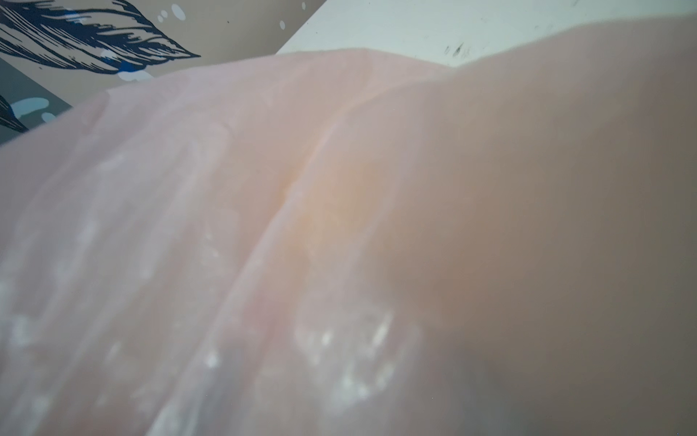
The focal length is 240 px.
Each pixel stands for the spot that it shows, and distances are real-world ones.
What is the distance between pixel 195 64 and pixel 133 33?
0.07 m

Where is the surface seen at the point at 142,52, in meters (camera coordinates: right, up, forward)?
(-0.243, 0.181, 0.290)

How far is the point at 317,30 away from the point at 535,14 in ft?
0.78

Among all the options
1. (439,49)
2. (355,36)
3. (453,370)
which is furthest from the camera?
(355,36)

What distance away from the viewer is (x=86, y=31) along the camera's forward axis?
0.25 meters

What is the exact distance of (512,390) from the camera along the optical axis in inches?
3.39

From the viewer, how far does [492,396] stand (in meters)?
0.07

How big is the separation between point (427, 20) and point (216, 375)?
305 mm

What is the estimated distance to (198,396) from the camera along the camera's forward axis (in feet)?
0.22

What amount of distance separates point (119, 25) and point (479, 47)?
373 mm

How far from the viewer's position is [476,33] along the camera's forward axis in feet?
0.69

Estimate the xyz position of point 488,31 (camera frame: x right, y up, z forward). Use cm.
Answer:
(11.9, 14.4, 20.4)

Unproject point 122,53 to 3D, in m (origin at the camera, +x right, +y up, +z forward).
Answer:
(-0.257, 0.173, 0.279)

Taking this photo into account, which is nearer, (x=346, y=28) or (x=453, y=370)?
(x=453, y=370)

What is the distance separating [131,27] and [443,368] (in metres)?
0.42

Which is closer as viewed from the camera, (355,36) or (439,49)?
(439,49)

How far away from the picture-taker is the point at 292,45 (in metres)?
0.32

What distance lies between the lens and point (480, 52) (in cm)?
19.7

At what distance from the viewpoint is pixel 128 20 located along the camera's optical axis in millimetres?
272

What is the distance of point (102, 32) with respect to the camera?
10.31 inches

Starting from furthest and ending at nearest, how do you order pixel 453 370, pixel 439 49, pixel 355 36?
pixel 355 36
pixel 439 49
pixel 453 370

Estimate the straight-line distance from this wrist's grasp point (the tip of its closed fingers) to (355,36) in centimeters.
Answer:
30.1

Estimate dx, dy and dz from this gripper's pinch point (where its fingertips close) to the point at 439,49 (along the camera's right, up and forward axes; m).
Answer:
(0.081, 0.188, 0.121)
